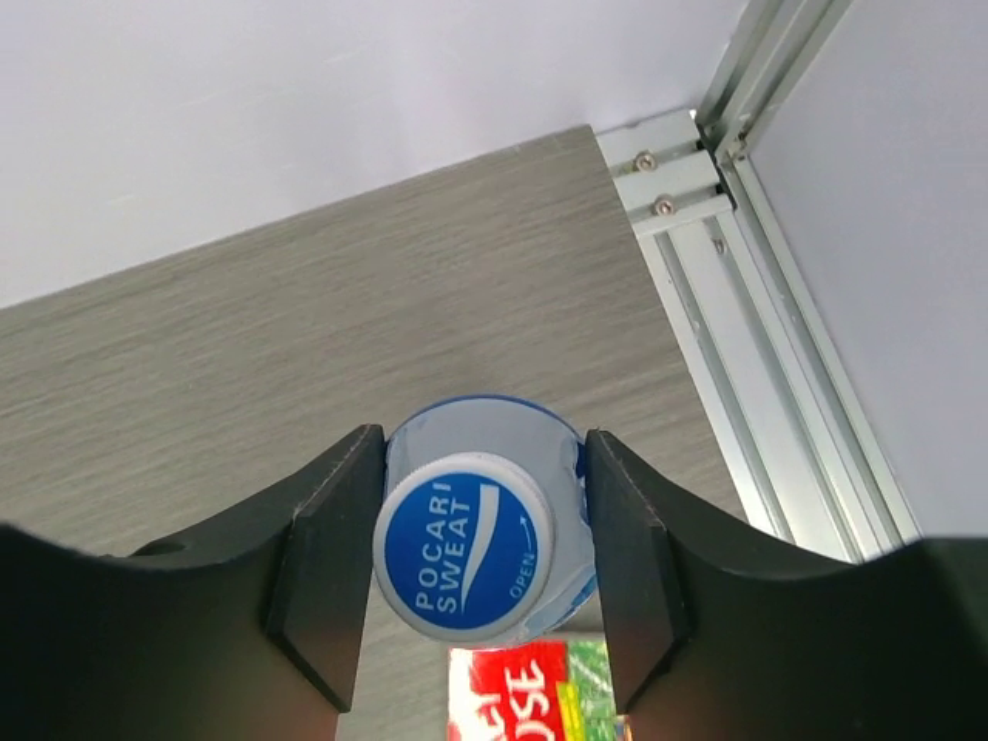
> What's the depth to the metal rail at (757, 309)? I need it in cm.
Approx. 33.6 cm
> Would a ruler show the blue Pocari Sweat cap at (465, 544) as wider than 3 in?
Nope
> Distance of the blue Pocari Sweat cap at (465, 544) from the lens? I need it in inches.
Approx. 4.6 in
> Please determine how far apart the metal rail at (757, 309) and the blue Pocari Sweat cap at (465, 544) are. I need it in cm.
Approx. 27.4 cm
